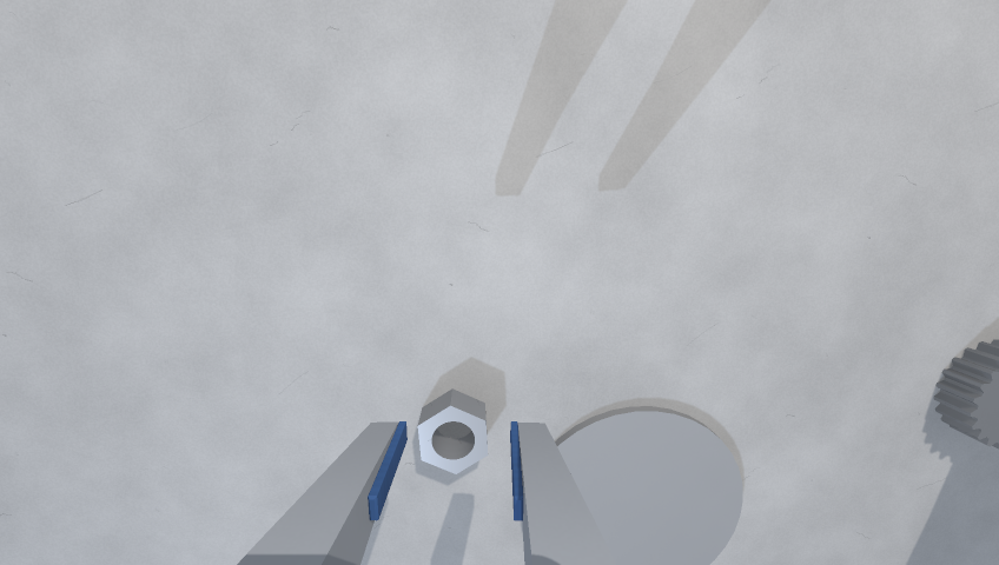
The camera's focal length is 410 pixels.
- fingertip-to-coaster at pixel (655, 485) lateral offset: right by 7.8 cm
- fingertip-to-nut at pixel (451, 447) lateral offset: left by 0.9 cm
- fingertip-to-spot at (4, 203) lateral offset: left by 16.0 cm
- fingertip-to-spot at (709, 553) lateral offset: right by 10.6 cm
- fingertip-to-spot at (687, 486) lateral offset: right by 9.2 cm
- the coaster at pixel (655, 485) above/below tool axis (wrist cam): down by 6.5 cm
